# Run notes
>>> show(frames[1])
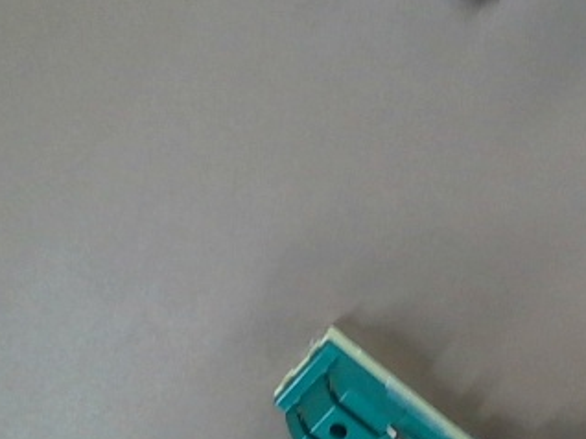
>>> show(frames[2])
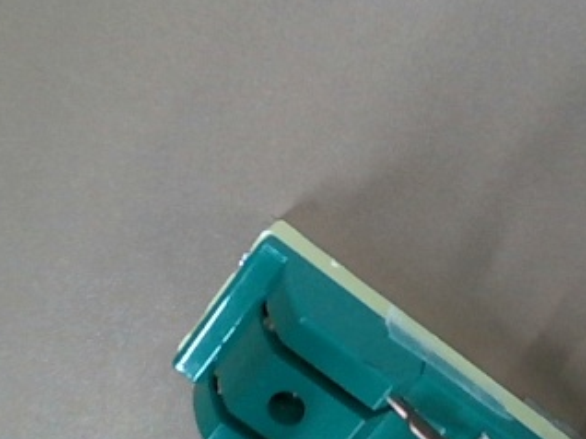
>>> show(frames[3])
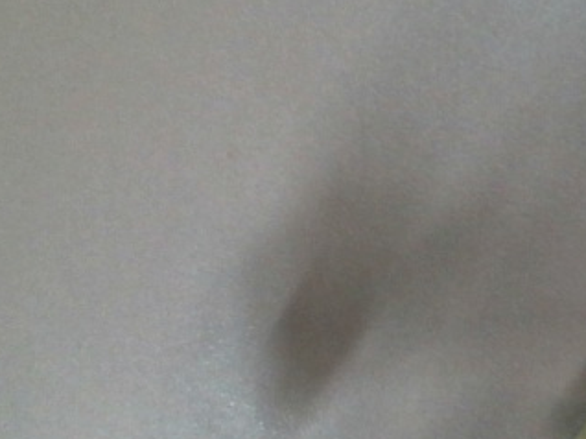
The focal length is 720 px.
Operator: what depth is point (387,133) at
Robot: Roughly 15.9 cm.
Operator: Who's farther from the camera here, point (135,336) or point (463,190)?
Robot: Point (135,336).
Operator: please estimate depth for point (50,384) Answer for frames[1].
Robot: Roughly 40.3 cm.
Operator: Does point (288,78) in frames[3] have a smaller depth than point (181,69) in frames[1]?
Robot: Yep.
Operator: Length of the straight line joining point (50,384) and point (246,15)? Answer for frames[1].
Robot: Roughly 22.1 cm.
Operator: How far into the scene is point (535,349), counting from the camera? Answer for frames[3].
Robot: Roughly 15.8 cm.
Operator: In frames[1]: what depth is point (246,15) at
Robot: Roughly 34.5 cm.
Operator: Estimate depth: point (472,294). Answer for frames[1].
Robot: Roughly 35.5 cm.
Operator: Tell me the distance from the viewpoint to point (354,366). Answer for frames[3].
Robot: Roughly 17.2 cm.
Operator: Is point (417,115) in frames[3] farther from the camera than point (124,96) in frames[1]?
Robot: Nope.
